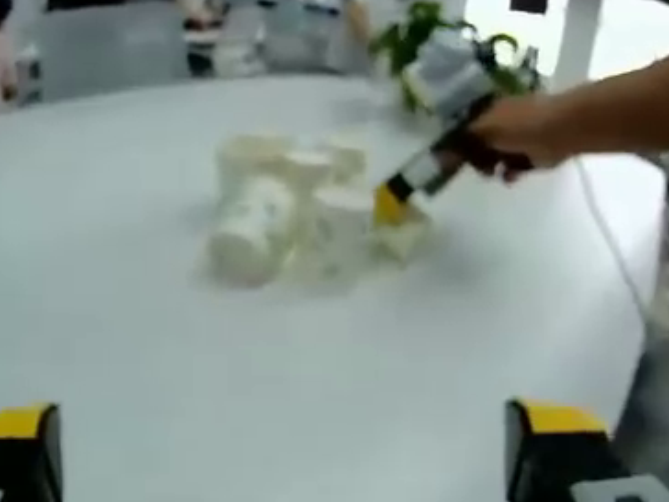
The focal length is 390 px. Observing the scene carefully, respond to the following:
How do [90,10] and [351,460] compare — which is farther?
[90,10]

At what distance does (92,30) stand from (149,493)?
1.113m

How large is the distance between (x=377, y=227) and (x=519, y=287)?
174mm

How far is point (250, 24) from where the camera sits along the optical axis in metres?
2.393

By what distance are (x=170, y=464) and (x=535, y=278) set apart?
1.346 ft

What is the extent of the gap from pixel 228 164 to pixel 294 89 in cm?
77.5

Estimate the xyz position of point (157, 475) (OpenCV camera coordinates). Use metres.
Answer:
(-0.096, 0.130, 0.180)

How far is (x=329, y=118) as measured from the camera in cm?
82.6

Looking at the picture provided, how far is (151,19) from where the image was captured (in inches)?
35.26

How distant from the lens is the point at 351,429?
0.769 feet

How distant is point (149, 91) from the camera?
0.887m

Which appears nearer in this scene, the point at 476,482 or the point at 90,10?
the point at 476,482

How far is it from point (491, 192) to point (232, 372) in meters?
0.521

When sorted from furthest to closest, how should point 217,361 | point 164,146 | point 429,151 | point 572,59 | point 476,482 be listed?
point 572,59 > point 164,146 > point 429,151 > point 217,361 > point 476,482

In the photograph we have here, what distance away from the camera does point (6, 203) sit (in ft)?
1.210

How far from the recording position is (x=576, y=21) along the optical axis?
3.726 metres

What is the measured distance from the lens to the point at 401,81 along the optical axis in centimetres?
83.7

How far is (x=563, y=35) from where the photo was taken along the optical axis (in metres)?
3.935

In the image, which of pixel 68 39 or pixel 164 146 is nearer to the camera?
pixel 164 146

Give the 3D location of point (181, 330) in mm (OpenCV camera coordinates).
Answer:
(-114, 61, 276)

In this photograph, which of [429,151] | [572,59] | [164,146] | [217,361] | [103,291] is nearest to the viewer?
[217,361]

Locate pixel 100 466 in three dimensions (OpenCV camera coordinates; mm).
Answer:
(-130, 128, 173)

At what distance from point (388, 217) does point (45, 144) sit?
1.970 feet
